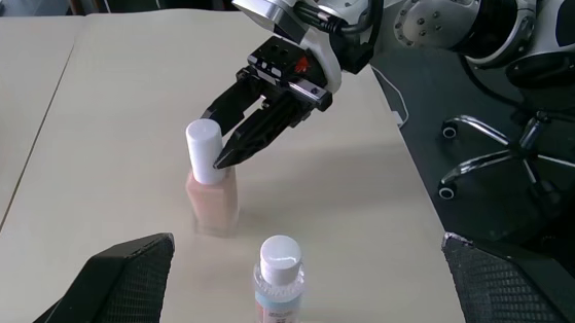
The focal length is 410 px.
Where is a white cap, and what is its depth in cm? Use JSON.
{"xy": [204, 133], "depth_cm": 27.2}
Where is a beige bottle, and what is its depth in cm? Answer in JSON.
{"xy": [211, 187], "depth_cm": 29.8}
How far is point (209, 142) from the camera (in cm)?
27.0
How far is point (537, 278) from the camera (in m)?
0.070
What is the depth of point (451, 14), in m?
0.306
